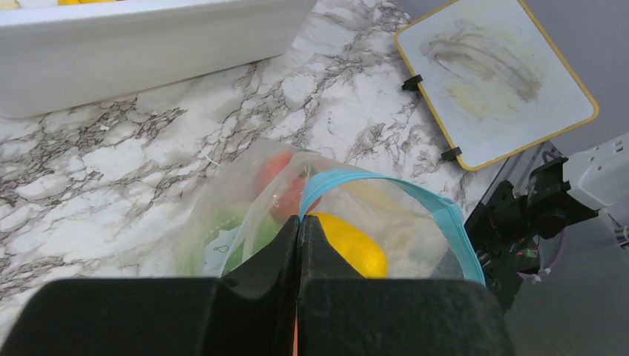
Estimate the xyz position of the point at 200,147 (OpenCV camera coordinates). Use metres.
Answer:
(-0.141, -0.041, 0.388)

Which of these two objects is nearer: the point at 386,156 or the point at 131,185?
the point at 131,185

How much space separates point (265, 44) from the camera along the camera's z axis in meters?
0.436

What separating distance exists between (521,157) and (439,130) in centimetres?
21.1

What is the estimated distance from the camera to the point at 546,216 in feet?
1.413

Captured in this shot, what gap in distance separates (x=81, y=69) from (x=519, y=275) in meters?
0.640

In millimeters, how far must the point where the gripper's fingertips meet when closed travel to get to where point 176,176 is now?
264

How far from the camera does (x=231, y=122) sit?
0.419 meters

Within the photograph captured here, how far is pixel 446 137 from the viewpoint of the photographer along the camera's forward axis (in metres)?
0.543

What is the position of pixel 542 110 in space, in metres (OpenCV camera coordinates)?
(0.354, -0.112, 0.500)

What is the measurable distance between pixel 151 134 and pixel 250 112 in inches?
5.01

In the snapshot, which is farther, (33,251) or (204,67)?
(204,67)

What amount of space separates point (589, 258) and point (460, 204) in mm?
313

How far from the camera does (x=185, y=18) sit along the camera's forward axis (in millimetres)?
302

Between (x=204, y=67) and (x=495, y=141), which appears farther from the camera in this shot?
(x=495, y=141)

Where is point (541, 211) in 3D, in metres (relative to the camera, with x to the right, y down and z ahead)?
(0.310, 0.041, 0.442)

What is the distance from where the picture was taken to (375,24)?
640mm

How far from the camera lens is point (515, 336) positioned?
1.515 ft

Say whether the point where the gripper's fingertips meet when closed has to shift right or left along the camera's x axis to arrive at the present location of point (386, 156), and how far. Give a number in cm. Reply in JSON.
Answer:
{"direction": "right", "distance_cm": 11.5}

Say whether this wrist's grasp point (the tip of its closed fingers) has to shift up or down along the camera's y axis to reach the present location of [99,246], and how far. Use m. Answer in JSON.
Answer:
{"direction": "down", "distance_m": 0.044}

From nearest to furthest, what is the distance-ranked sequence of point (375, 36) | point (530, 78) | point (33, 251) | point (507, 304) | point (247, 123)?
point (33, 251) < point (247, 123) < point (507, 304) < point (530, 78) < point (375, 36)

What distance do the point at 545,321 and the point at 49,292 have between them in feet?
2.093

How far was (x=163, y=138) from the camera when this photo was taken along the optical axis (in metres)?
0.375

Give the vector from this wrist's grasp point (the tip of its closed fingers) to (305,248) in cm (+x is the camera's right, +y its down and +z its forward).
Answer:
(0.4, 0.2, -4.8)

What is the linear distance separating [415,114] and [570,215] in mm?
276

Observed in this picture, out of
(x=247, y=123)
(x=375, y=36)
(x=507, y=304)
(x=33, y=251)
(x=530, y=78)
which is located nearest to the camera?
(x=33, y=251)

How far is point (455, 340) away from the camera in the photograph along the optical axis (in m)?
0.030
